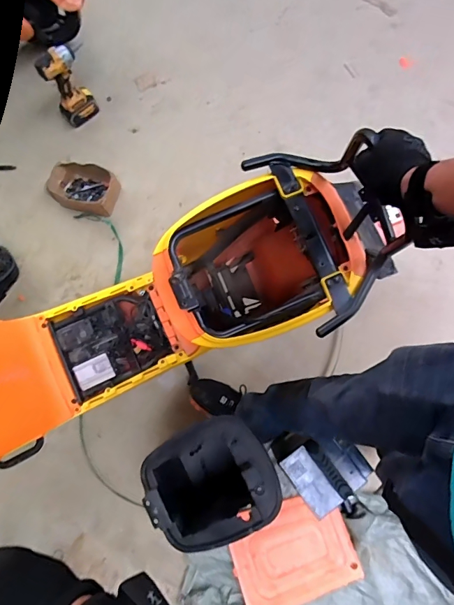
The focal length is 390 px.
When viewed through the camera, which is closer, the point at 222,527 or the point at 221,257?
the point at 222,527

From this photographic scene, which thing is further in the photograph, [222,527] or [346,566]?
[346,566]

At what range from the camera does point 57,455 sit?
1.269m

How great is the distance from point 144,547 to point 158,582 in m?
0.104

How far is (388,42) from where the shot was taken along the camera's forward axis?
1498 mm

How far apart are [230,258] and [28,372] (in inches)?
22.64

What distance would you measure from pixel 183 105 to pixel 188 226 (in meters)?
0.979

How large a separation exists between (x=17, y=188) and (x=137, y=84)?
57.9cm

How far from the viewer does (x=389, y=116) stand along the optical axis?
4.867 ft

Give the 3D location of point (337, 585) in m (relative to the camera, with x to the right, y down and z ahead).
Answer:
(0.298, 0.766, 1.066)

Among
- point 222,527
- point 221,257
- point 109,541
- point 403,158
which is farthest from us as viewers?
point 109,541

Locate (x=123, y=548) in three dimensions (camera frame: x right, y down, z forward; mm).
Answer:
(-322, 766, 1228)

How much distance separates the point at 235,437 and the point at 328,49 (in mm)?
1456

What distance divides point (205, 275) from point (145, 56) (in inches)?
38.13

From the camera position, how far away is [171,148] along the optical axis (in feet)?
4.703

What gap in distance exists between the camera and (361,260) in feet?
2.205

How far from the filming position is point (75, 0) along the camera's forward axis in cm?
126.2

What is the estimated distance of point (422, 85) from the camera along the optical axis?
1.479 m

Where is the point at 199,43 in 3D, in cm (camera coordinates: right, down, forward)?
(-10.2, -95.9, 145.8)

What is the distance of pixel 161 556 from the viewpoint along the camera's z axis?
118.0 cm

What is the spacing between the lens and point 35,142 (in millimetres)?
1431

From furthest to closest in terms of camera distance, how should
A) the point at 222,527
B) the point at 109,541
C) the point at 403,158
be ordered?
1. the point at 109,541
2. the point at 222,527
3. the point at 403,158

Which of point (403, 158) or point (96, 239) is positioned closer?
point (403, 158)
